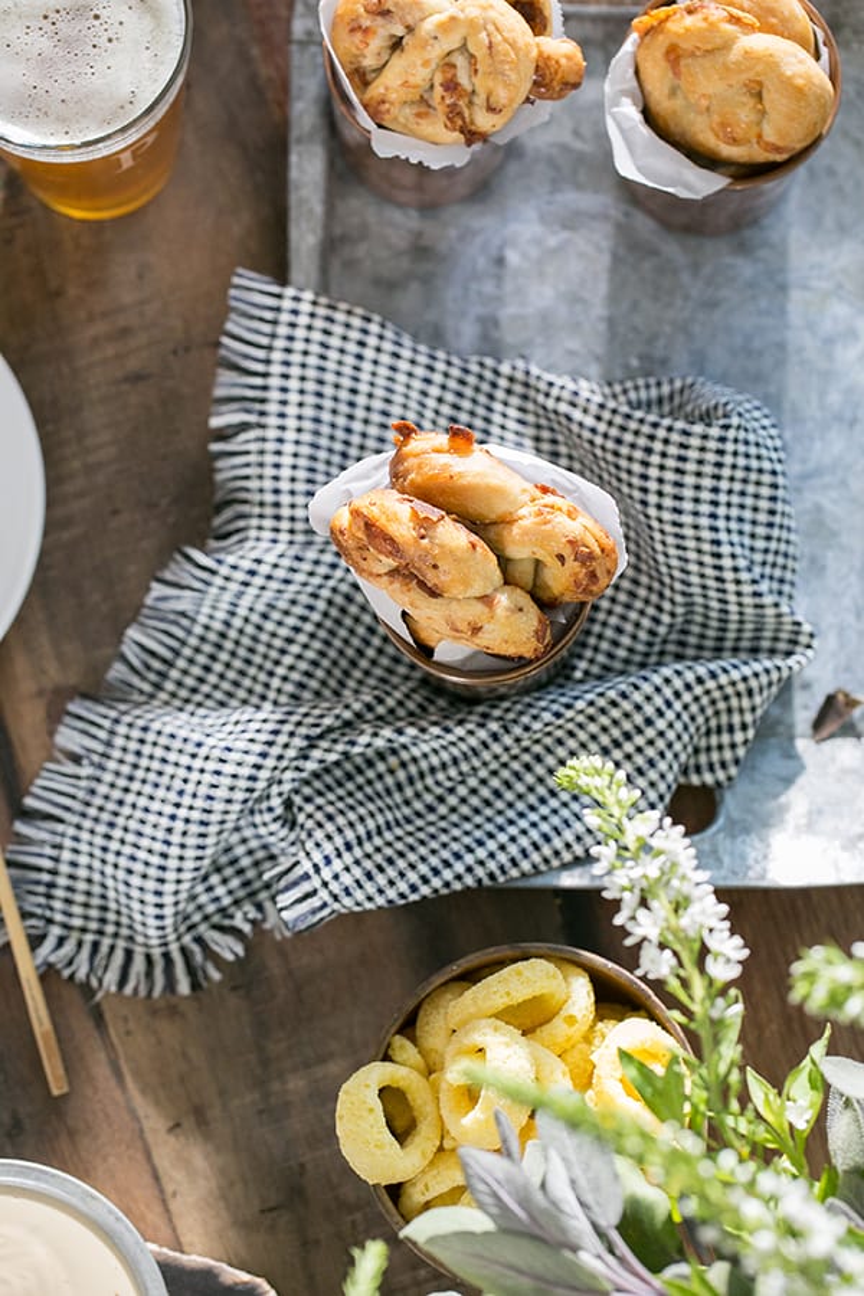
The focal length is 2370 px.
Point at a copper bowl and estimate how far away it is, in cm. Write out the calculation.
Location: (498, 956)
Endpoints: (372, 1187), (602, 956)
Span in the image = √((602 - 372)² + (1187 - 956)²) = 326 px
Physical span ≈ 10.3 cm
Depth = focal length × physical span / span in the image = 2370 × 10.3 / 326 = 74.9 cm
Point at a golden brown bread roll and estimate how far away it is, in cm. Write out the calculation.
Location: (509, 514)
Endpoints: (393, 428), (606, 586)
Span in the image = √((606 - 393)² + (586 - 428)²) = 265 px
Physical span ≈ 8.1 cm
Depth = focal length × physical span / span in the image = 2370 × 8.1 / 265 = 72.4 cm
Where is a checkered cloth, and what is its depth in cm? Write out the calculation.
Location: (339, 716)
Endpoints: (22, 889), (771, 428)
Span in the image = √((771 - 22)² + (889 - 428)²) = 880 px
Physical span ≈ 29.5 cm
Depth = focal length × physical span / span in the image = 2370 × 29.5 / 880 = 79.4 cm
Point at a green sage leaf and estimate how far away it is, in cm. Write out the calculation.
Location: (517, 1200)
Endpoints: (460, 1157), (582, 1246)
Span in the image = √((582 - 460)² + (1246 - 1157)²) = 151 px
Physical span ≈ 3.8 cm
Depth = focal length × physical span / span in the image = 2370 × 3.8 / 151 = 59.6 cm
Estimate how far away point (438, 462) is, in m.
0.722
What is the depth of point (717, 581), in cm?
79.0
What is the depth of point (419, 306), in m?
0.824
